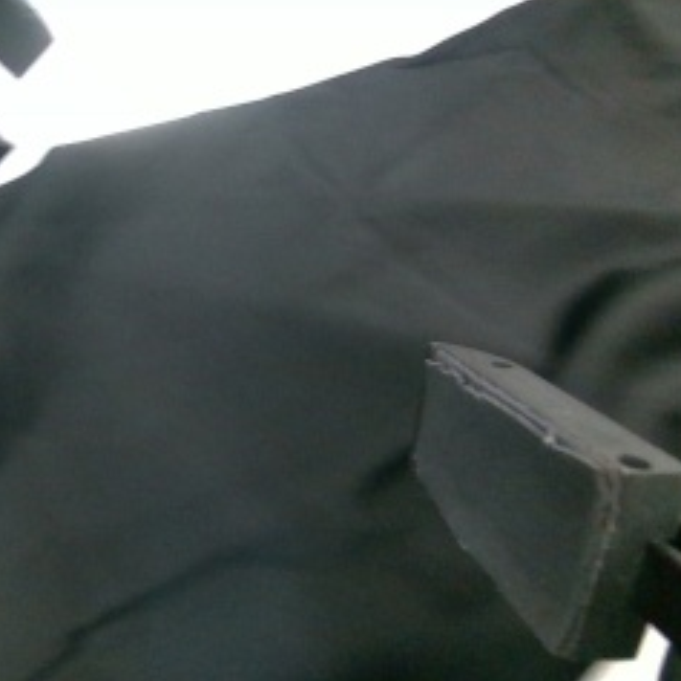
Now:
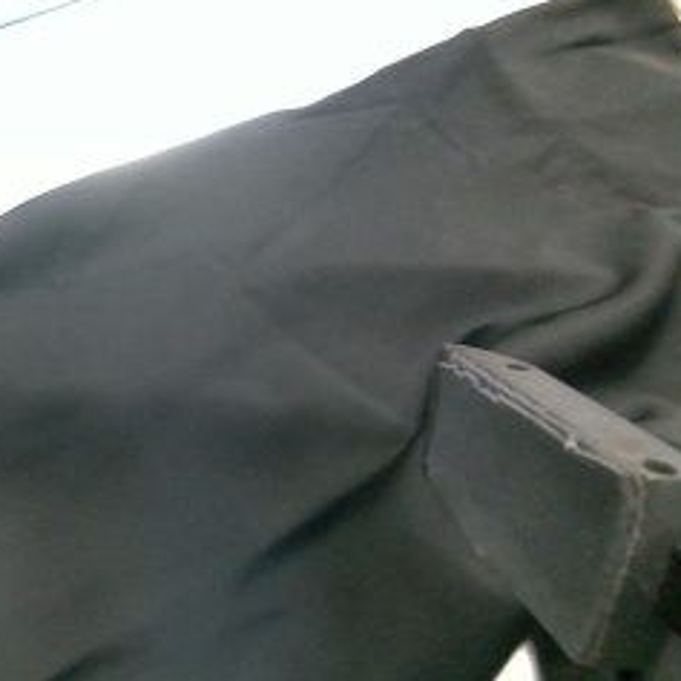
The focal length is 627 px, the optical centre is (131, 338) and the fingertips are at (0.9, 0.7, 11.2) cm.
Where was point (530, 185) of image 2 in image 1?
[665, 130]
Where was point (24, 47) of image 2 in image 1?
out of view
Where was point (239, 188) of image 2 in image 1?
[351, 128]
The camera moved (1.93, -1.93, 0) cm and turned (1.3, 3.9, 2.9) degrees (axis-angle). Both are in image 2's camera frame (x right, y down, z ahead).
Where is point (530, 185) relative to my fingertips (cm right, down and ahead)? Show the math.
In image 1: (665, 130)
Lens distortion: small
With the camera's turn undone = (665, 130) rotated by (-1.3, -3.9, -2.9) degrees = (582, 132)
Disparity in y = 132 - 185 = -53 px
Pixels from centre = 132 - 338 = -206 px
Depth = (focal length * move down - pixels from centre * move ahead) / disparity = (627 * (-1.93) - (-206) * 0) / (-53) = (-1210.11 - 0) / (-53) = -1210.11 / (-53) = 22.8 cm
Right of the camera ~ 14.7 cm
Down from the camera ~ -5.6 cm
Offset = (right, down, depth) - fingertips = (14.7, -5.6, 22.8) - (0.9, 0.7, 11.2) = (13.8, -6.3, 11.6) cm
Would the fingertips close on that exact spot? no
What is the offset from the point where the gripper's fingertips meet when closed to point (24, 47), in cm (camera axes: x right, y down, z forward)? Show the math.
In image 1: out of view, so can't triangulate
Estimated depth ~ 29.5 cm
Right of the camera = (x - centre x) * depth / focal length = (24 - 131) * 29.5 / 627 = -5.0 cm
Down from the camera = (y - centre y) * depth / focal length = (47 - 338) * 29.5 / 627 = -13.7 cm
Offset = (right, down, depth) - fingertips = (-5.0, -13.7, 29.5) - (0.9, 0.7, 11.2) = (-5.9, -14.4, 18.3) cm
Would the fingertips close on that exact spot? no
